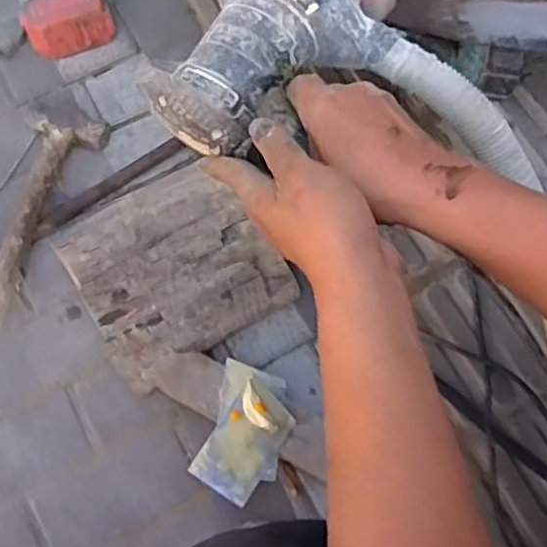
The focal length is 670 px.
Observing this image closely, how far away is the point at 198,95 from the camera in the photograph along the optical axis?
1.544 ft

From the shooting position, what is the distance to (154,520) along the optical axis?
2.629 feet

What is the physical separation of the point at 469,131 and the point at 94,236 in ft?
1.611

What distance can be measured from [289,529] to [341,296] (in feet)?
0.453

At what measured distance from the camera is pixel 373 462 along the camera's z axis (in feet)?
1.136

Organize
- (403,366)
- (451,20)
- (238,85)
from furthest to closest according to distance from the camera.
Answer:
1. (451,20)
2. (238,85)
3. (403,366)

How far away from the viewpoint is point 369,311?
390 mm

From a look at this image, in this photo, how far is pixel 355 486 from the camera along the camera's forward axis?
0.347m

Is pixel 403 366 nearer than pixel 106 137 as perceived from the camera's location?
Yes

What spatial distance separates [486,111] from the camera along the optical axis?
20.07 inches

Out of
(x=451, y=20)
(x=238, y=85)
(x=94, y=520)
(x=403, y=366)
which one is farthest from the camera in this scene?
(x=94, y=520)

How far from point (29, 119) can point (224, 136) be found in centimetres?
54.2

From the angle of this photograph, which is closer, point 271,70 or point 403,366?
point 403,366

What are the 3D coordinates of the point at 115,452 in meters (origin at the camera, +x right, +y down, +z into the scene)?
(-0.195, 0.221, 0.817)

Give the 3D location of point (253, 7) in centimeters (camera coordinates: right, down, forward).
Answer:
(-1.5, -19.8, 49.0)

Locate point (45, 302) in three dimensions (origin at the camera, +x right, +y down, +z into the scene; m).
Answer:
(-0.300, 0.037, 0.864)

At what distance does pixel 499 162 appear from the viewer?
517 mm

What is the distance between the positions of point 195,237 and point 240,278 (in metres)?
0.077

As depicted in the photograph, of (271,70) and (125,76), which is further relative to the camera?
(125,76)

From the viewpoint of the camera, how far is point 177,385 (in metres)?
0.786

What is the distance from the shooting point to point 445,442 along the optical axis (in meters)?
0.367

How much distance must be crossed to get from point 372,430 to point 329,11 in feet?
1.010

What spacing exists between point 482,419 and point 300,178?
0.528 m
